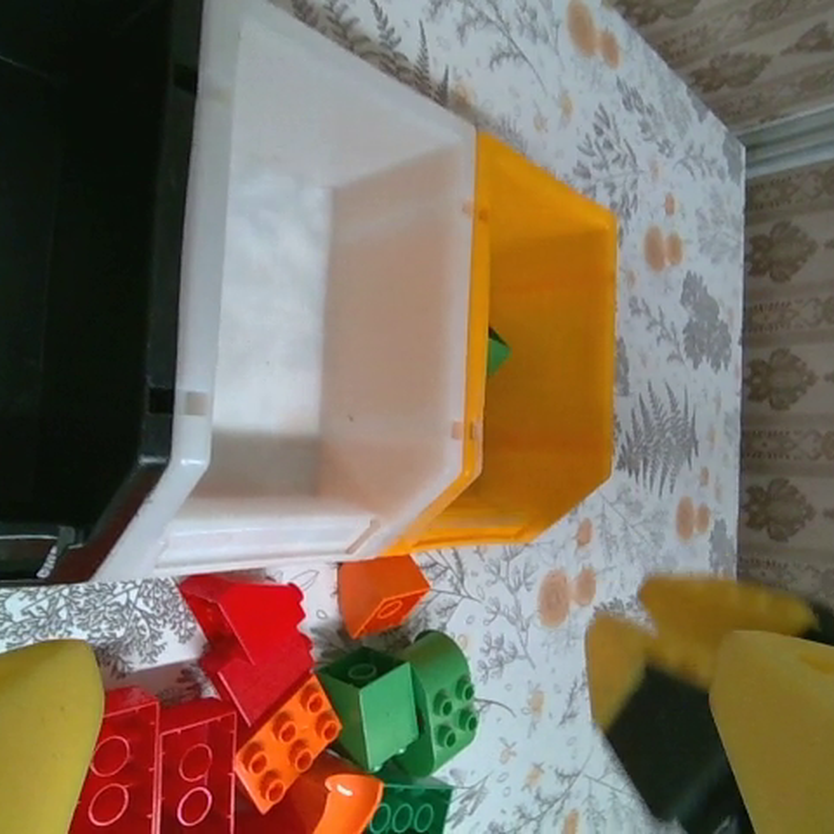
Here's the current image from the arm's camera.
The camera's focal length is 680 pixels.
> Would the part of the yellow-orange bin at (544, 384) survive a crop that discards the left half of the image?
yes
> Pushing the yellow-orange bin at (544, 384) from its left side in the image, would it travel toward the middle or the edge of the photo?
the edge
